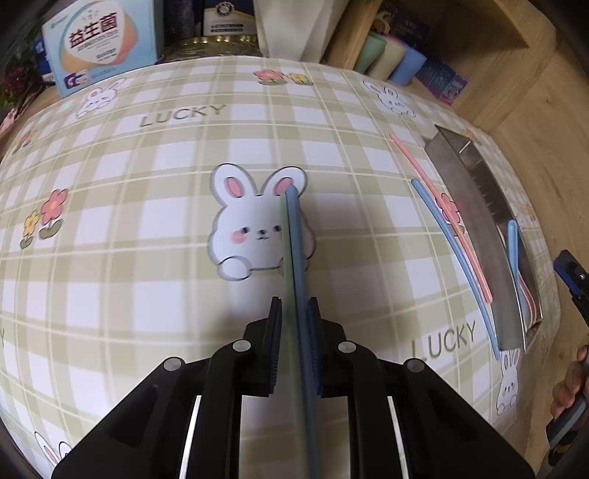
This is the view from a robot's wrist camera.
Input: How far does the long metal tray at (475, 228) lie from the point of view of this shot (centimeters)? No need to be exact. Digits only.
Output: 19
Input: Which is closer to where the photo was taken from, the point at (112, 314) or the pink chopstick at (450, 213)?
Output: point at (112, 314)
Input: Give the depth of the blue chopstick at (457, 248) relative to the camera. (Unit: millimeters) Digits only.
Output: 182
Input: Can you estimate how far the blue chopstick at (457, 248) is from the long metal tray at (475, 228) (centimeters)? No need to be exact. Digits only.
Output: 5
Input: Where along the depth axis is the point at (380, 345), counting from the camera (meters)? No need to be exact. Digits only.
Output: 0.14
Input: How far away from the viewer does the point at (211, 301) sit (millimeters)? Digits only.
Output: 126
